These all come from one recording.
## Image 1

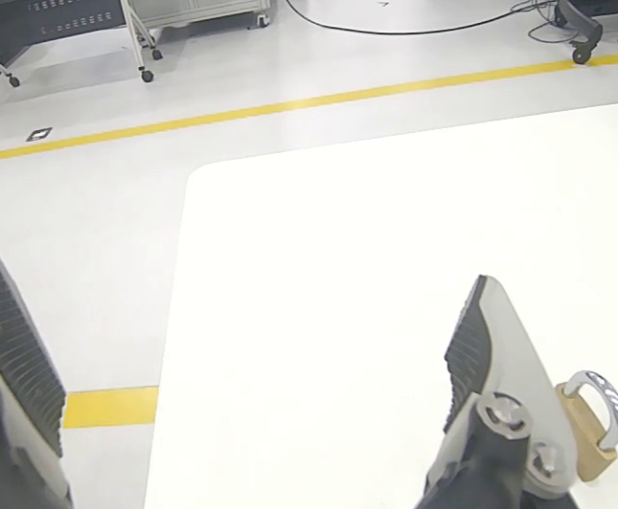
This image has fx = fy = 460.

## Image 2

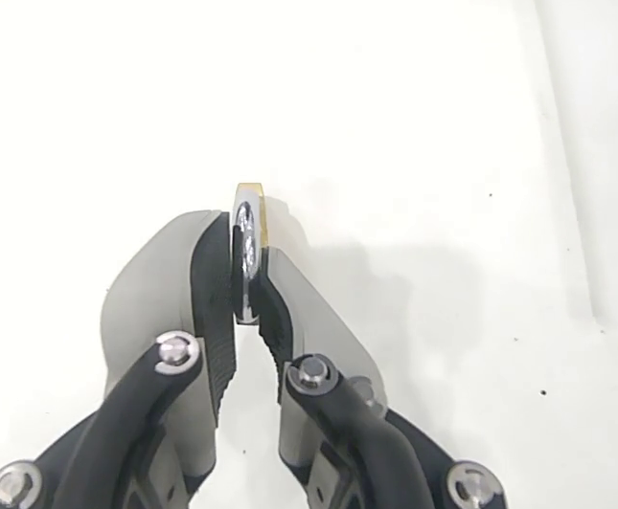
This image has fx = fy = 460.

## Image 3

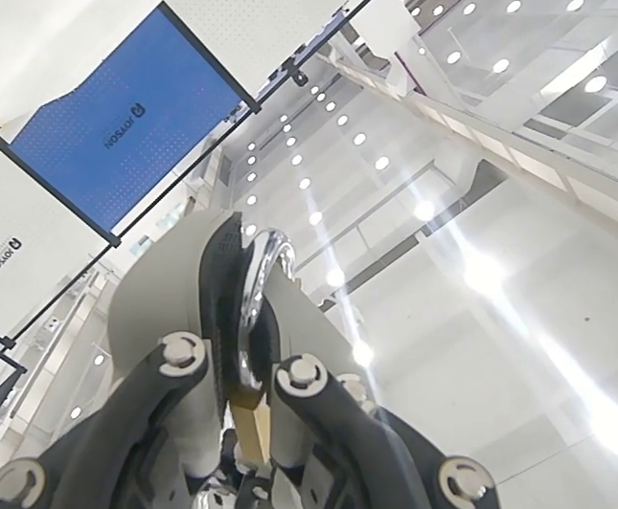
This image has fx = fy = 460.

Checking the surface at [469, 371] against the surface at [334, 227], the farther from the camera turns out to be the surface at [334, 227].
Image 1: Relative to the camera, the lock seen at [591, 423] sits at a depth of 0.27 metres.
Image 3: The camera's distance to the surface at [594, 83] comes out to 9.02 metres.
